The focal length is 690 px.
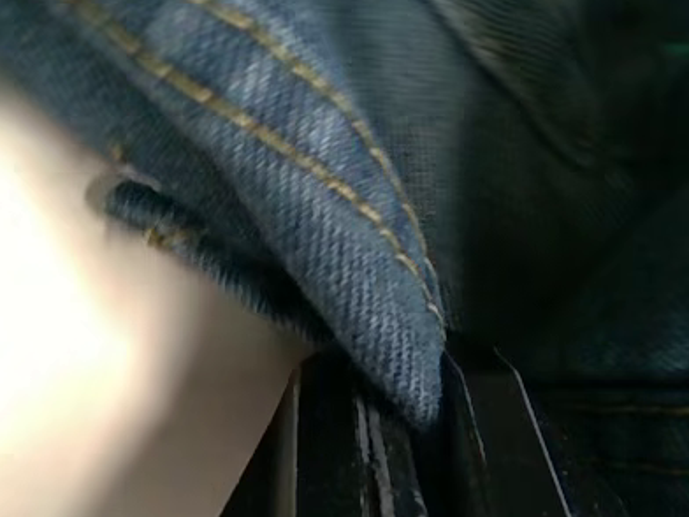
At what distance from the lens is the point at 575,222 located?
0.102 m

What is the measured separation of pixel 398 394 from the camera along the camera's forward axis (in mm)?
70

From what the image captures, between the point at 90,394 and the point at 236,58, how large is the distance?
45mm

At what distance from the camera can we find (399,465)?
0.067m

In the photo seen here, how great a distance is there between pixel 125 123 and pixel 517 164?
0.191 ft

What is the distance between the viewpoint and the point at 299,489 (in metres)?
0.061

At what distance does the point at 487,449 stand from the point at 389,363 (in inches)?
0.51

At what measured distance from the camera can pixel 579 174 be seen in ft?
0.339

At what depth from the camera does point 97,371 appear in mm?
84

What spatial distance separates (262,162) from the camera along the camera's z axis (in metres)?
0.064

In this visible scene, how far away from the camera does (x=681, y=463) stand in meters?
0.074

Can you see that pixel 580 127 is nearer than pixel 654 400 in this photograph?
No

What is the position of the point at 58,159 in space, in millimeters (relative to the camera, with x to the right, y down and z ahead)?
(-33, -12, 81)

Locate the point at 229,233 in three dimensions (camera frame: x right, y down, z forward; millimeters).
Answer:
(-13, -3, 78)

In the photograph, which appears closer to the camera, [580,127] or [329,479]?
[329,479]

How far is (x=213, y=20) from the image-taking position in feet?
0.205

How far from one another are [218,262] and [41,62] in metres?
0.027

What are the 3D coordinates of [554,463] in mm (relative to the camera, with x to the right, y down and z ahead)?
(20, 19, 63)

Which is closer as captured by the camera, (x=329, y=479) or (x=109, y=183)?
(x=329, y=479)

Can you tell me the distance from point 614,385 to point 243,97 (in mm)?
53

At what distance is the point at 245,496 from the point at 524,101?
71mm
